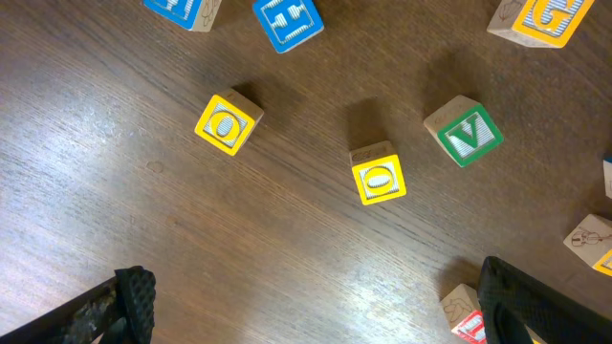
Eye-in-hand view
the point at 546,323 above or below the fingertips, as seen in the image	below
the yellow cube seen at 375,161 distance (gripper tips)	12.0 centimetres
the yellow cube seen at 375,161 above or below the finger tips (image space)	above
